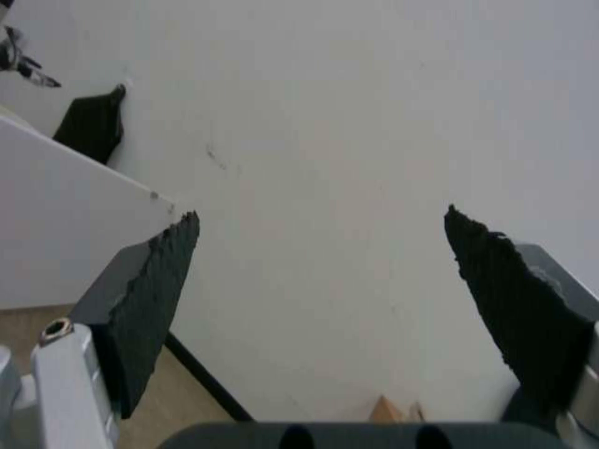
From where the camera sits, does the wall at pixel (324,124) lie nearer than pixel (186,415)? (Y/N) N
The wall at pixel (324,124) to pixel (186,415), how far? Give it in metres. approx. 1.02 m
Camera-to-pixel (554,171) range? Give it in metres. approx. 1.20 m
Pixel (274,188) is how far from the camera? Give it in metres. approx. 1.32 m
I want to know how far pixel (413,98) is from the camera. Give it in metres. approx. 1.28 m
